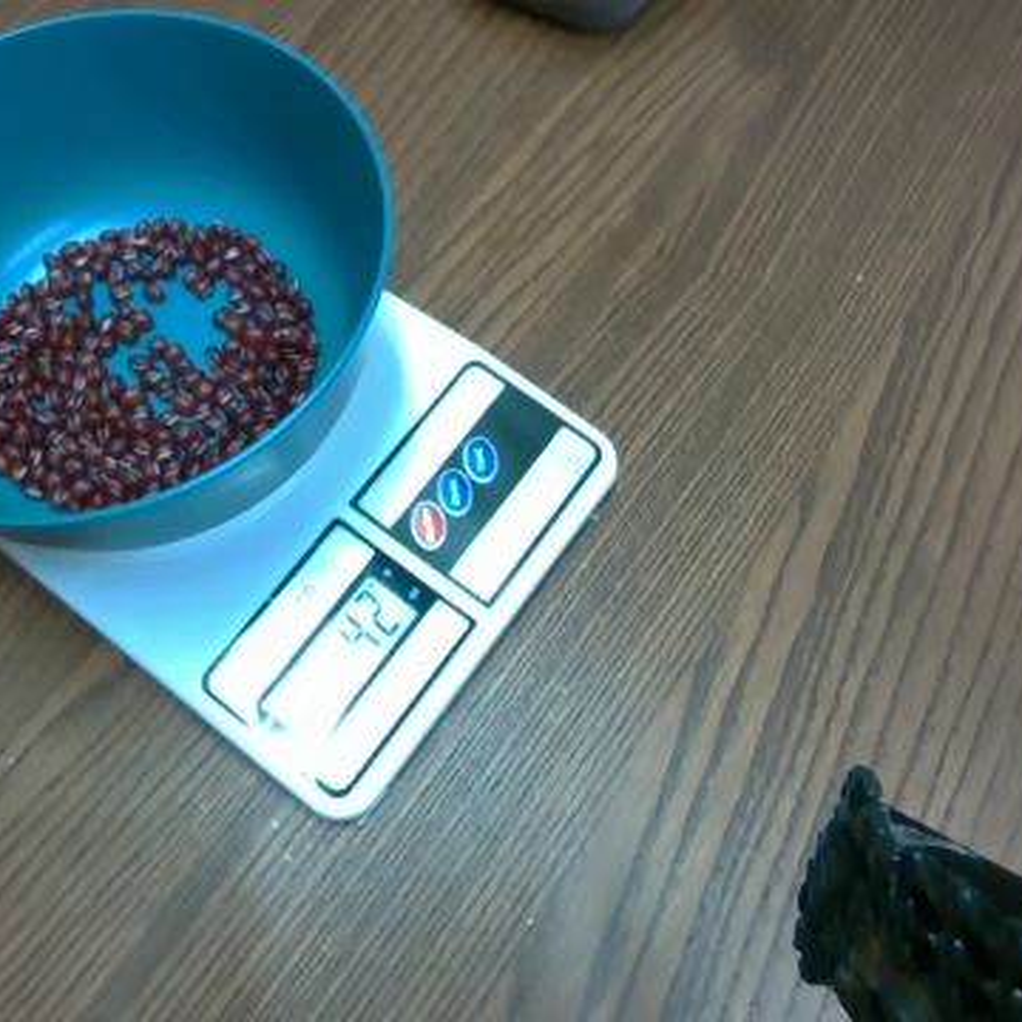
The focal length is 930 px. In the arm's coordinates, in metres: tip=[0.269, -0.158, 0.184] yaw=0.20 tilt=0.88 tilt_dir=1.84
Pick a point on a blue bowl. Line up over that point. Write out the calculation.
Blue bowl: at (114, 117)
Where the gripper would land: (429, 895)
Offset right in the picture: about -0.098 m
Offset up in the picture: about 0.231 m
Picture right, in the arm's axes = (cos(yaw), sin(yaw)) = (cos(0.20), sin(0.20)) = (0.980, 0.199)
Picture up, in the arm's axes = (-sin(yaw), cos(yaw)) = (-0.199, 0.980)
Move = offset right * picture right + offset up * picture up = -0.098 * (0.980, 0.199) + 0.231 * (-0.199, 0.980) = (-0.142, 0.207) m
Target = tip + move = (0.269, -0.158) + (-0.142, 0.207) = (0.127, 0.049) m
Length of the move = sqrt((-0.142)^2 + 0.207^2) = 0.251 m
Lined up before the move (within 0.02 m)? 0.251 >= 0.02, so no
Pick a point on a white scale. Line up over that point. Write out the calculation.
White scale: at (316, 620)
Where the gripper would land: (429, 895)
Offset right in the picture: about -0.033 m
Offset up in the picture: about 0.078 m
Picture right, in the arm's axes = (cos(yaw), sin(yaw)) = (cos(0.20), sin(0.20)) = (0.980, 0.199)
Picture up, in the arm's axes = (-sin(yaw), cos(yaw)) = (-0.199, 0.980)
Move = offset right * picture right + offset up * picture up = -0.033 * (0.980, 0.199) + 0.078 * (-0.199, 0.980) = (-0.048, 0.070) m
Target = tip + move = (0.269, -0.158) + (-0.048, 0.070) = (0.221, -0.088) m
Length of the move = sqrt((-0.048)^2 + 0.070^2) = 0.085 m
Lined up before the move (within 0.02 m)? 0.085 >= 0.02, so no
